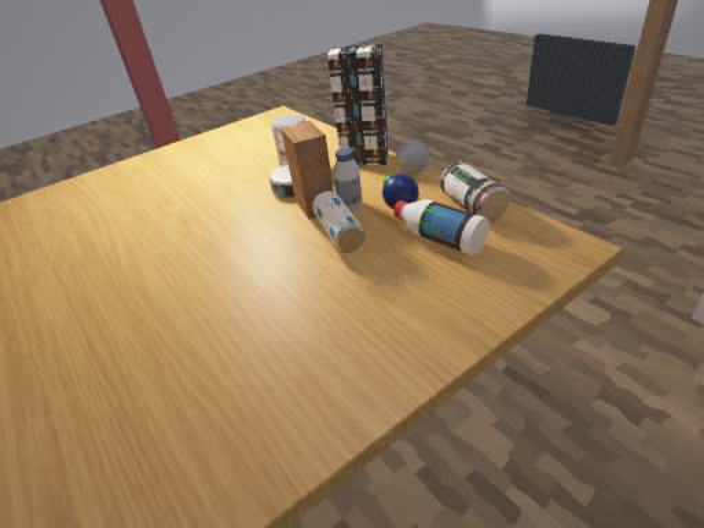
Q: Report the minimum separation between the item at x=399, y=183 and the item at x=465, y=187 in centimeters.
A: 4.4
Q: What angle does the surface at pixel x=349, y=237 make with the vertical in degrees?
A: 1
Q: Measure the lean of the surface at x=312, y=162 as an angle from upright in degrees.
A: 0
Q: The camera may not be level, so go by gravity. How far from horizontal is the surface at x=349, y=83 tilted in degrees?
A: 90
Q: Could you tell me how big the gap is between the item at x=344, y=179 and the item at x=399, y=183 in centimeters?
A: 4.1
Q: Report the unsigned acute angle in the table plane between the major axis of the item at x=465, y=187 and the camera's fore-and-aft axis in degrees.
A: 19
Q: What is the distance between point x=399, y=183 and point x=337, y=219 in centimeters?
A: 13.7
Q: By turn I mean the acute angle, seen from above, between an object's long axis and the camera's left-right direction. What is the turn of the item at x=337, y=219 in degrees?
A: 70
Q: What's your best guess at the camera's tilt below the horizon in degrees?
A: 37
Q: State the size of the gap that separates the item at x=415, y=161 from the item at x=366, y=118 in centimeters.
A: 3.9
